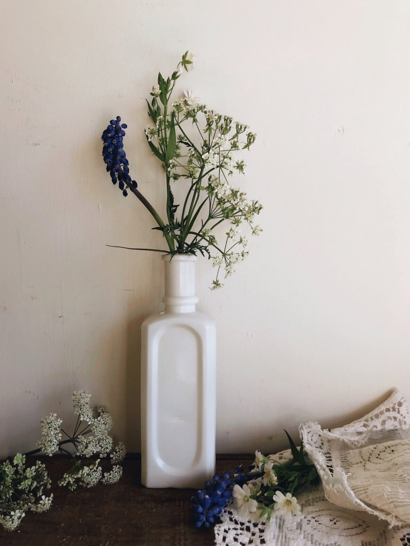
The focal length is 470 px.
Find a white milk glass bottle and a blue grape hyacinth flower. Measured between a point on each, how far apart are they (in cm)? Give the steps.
White milk glass bottle: pixel (177, 385), depth ≈ 29.9 cm
Blue grape hyacinth flower: pixel (117, 155), depth ≈ 30.1 cm
Difference in the image plane ≈ 15.3 cm
Depth difference = 30.1 − 29.9 = 0.2 cm
Total distance = √(difference in the image plane² + depth difference²) = √(15.3² + 0.2²) = 15.3 cm
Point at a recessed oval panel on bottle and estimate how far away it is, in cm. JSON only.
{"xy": [179, 396], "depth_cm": 29.9}
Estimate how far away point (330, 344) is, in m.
0.344
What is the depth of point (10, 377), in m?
0.333
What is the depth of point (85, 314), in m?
0.332
